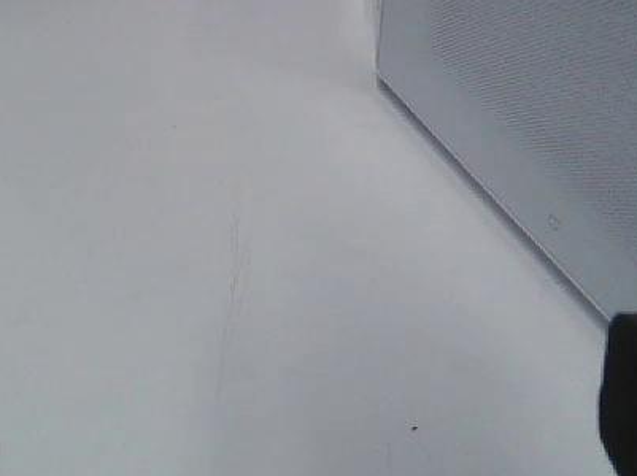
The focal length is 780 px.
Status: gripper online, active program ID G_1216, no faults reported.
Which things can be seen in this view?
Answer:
A pale scuffed surface, a light grey textured panel and part of a black object.
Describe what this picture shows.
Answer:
A plain, pale surface with faint scuff marks and a dark speck lies beside a light grey panel with a finely textured area, and a black shape pokes in at the right edge.
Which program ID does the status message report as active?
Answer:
The active program ID is G_1216.
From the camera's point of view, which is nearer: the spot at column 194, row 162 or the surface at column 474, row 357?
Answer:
surface at column 474, row 357
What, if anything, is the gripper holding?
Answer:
Nothing visible
